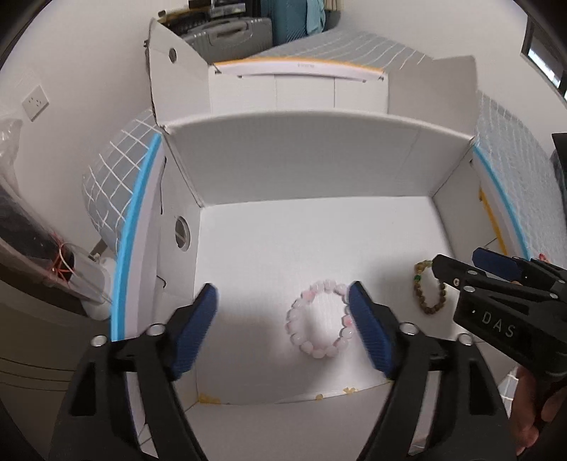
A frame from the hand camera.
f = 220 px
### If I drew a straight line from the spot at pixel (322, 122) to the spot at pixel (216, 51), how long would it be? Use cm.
Approximately 64.1 cm

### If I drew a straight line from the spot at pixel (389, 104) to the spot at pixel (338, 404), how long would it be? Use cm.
Approximately 48.2 cm

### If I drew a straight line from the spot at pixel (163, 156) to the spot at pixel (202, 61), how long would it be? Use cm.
Approximately 24.1 cm

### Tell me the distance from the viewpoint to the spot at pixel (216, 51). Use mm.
Approximately 495 mm

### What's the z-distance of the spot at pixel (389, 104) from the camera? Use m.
Approximately 0.341 m

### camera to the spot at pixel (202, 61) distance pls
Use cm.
Approximately 25.6 cm

